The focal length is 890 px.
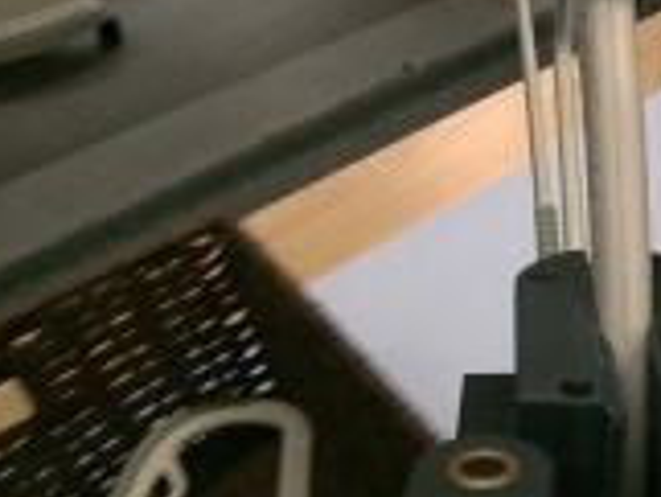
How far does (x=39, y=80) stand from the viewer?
1907 millimetres

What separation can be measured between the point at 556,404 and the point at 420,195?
0.486m

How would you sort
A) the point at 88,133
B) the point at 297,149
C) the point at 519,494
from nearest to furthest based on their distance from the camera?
the point at 519,494 → the point at 297,149 → the point at 88,133

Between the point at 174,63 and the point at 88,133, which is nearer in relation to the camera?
the point at 88,133

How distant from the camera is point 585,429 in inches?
2.96

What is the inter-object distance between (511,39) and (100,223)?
84.5cm

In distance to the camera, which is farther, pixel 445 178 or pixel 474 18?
pixel 474 18

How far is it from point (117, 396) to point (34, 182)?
4.447ft

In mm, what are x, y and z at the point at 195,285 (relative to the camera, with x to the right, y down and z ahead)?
(-51, 15, 370)

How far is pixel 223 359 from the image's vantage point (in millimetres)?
397

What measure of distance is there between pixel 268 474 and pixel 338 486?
0.033 m

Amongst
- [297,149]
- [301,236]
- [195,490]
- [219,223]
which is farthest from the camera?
[297,149]

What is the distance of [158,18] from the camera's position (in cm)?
202.8

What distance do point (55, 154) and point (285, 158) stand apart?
419mm

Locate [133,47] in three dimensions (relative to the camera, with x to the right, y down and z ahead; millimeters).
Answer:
(-387, -410, 1955)

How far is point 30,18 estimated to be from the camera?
183.7 cm

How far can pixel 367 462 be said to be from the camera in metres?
0.341

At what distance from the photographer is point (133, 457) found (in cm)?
36.5

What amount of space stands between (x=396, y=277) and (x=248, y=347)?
0.113 meters

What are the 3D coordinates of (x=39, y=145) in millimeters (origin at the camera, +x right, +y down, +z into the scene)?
(-505, -182, 1741)

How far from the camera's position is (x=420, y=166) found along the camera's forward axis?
1.900ft

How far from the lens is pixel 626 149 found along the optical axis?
0.084m

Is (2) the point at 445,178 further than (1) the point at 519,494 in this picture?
Yes
